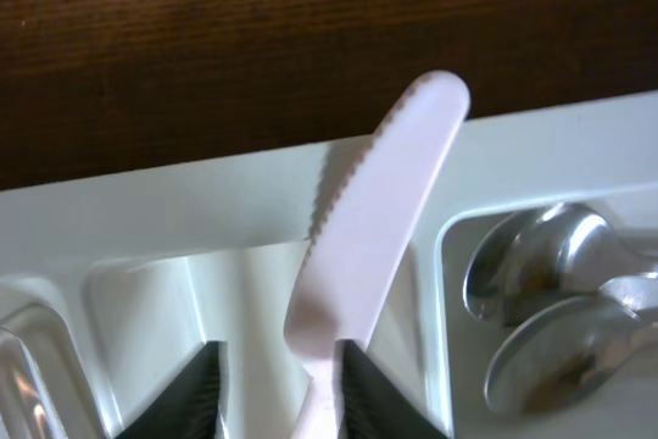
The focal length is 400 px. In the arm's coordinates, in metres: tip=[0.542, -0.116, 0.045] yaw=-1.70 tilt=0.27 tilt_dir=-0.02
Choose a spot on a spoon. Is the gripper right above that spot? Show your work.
Spoon: pixel (566, 351)
Where the gripper would land: (285, 287)
Offset right in the picture ≈ 0.094 m
Offset up in the picture ≈ -0.015 m
Picture right, in the arm's axes = (cos(yaw), sin(yaw)) = (cos(-1.70), sin(-1.70)) = (-0.129, -0.992)
Picture up, in the arm's axes = (-sin(yaw), cos(yaw)) = (0.992, -0.129)
Move = offset right × picture right + offset up × picture up = 0.094 × (-0.129, -0.992) + (-0.015) × (0.992, -0.129) = (-0.027, -0.091) m
Goal = tip + move = (0.542, -0.116) + (-0.027, -0.091) = (0.515, -0.207) m
Distance to move = √((-0.027)² + (-0.091)²) = 0.095 m
Lined up (within 0.02 m)? 0.095 ≥ 0.02, so no
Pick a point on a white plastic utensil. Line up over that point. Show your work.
White plastic utensil: pixel (362, 233)
Where the gripper would land: (285, 287)
Offset right in the picture ≈ 0.017 m
Offset up in the picture ≈ 0.032 m
Picture right, in the arm's axes = (cos(yaw), sin(yaw)) = (cos(-1.70), sin(-1.70)) = (-0.129, -0.992)
Picture up, in the arm's axes = (-sin(yaw), cos(yaw)) = (0.992, -0.129)
Move = offset right × picture right + offset up × picture up = 0.017 × (-0.129, -0.992) + 0.032 × (0.992, -0.129) = (0.030, -0.021) m
Goal = tip + move = (0.542, -0.116) + (0.030, -0.021) = (0.572, -0.137) m
Distance to move = √(0.030² + (-0.021)²) = 0.037 m
Lined up before the move (within 0.02 m)? 0.037 ≥ 0.02, so no
